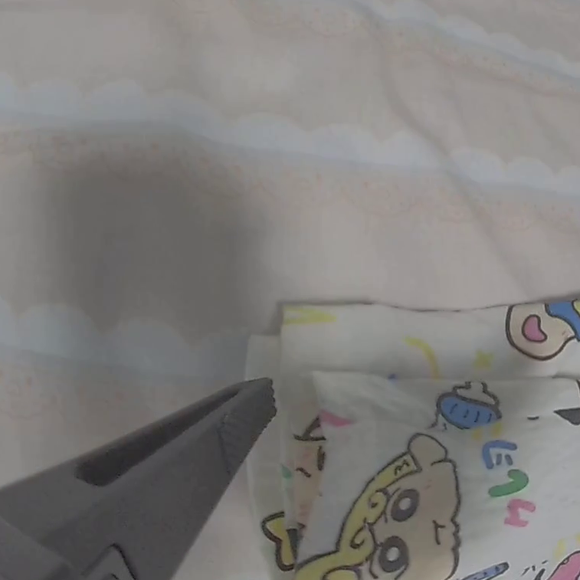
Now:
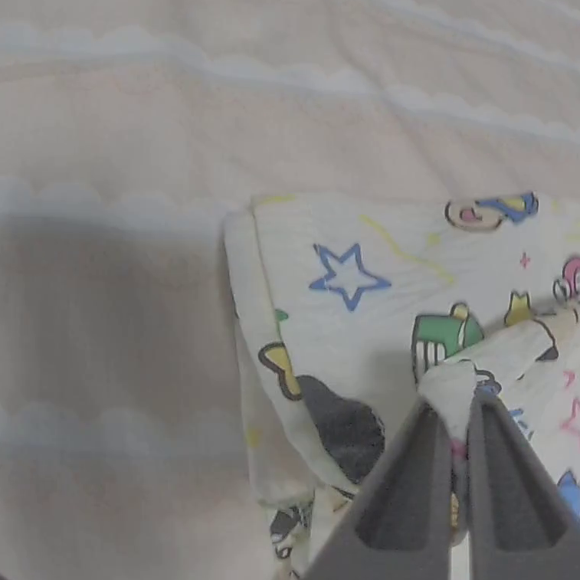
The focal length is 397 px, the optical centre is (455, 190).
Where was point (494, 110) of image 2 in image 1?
[578, 175]
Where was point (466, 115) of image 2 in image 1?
[547, 185]
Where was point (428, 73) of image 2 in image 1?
[502, 130]
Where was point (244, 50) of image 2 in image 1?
[268, 109]
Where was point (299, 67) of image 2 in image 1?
[341, 132]
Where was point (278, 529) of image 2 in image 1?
out of view
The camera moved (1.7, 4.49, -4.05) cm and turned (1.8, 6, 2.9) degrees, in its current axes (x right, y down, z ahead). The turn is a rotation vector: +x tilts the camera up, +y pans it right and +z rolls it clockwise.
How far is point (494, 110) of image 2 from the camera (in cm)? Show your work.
Same point in image 1: (578, 175)
Lens distortion: small
Corrected for the turn = (578, 175) rotated by (-1.8, -6, -2.9) degrees = (533, 183)
Disparity in y = 183 - 110 = 73 px
Pixels from centre = 183 - 190 = -7 px
Depth = (focal length · move down - pixels from centre · move ahead) / disparity = (397 · 4.49 - (-7) · (-4.05)) / 73 = (1782.53 - 28.35) / 73 = 1754.18 / 73 = 24.0 cm
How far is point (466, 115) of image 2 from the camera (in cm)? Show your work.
Same point in image 1: (547, 185)
Lens distortion: small
Corrected for the turn = (547, 185) rotated by (-1.8, -6, -2.9) degrees = (504, 194)
Disparity in y = 194 - 115 = 79 px
Pixels from centre = 194 - 190 = 4 px
Depth = (focal length · move down - pixels from centre · move ahead) / disparity = (397 · 4.49 - 4 · (-4.05)) / 79 = (1782.53 - (-16.2)) / 79 = 1798.73 / 79 = 22.8 cm
